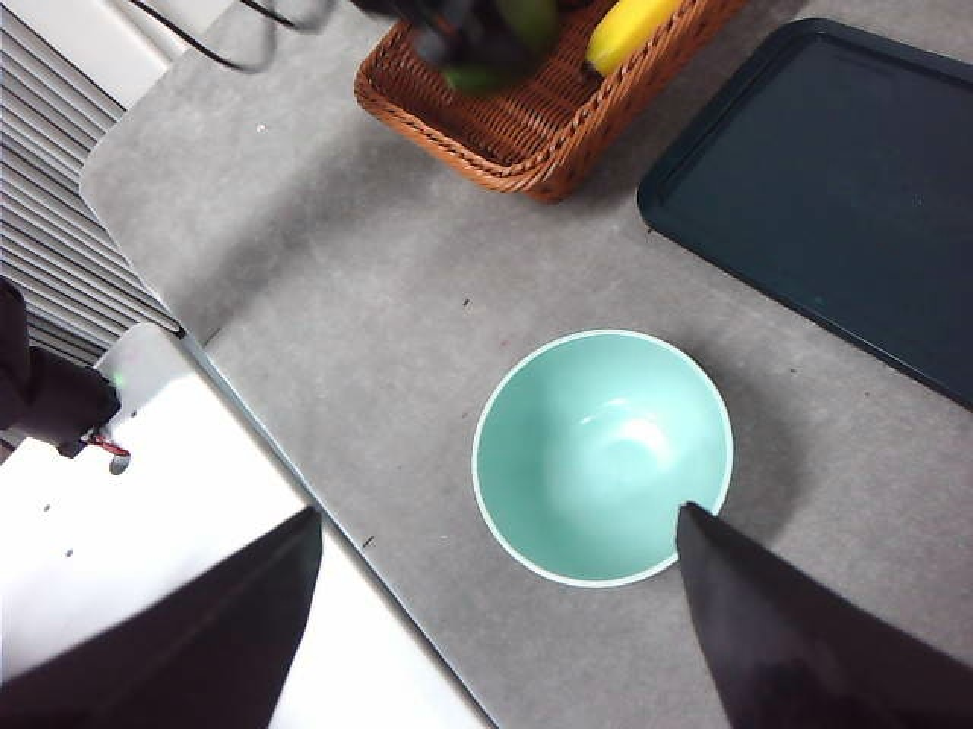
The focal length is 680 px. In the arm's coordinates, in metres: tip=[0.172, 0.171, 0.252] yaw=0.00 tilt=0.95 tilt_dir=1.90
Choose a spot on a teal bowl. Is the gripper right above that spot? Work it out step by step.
Teal bowl: pixel (601, 454)
Spot straight below the gripper: (708, 659)
Error right in the image: about -0.039 m
Error up in the image: about 0.098 m
Image right, in the arm's axes = (cos(yaw), sin(yaw)) = (cos(0.00), sin(0.00)) = (1.000, 0.000)
Image up, in the arm's axes = (-sin(yaw), cos(yaw)) = (0.000, 1.000)
Move = error right * image right + error up * image up = -0.039 * (1.000, 0.000) + 0.098 * (0.000, 1.000) = (-0.039, 0.098) m
Target = tip + move = (0.172, 0.171) + (-0.039, 0.098) = (0.133, 0.269) m
Distance to move = sqrt((-0.039)^2 + 0.098^2) = 0.105 m
Lined up (within 0.02 m)? 0.105 >= 0.02, so no
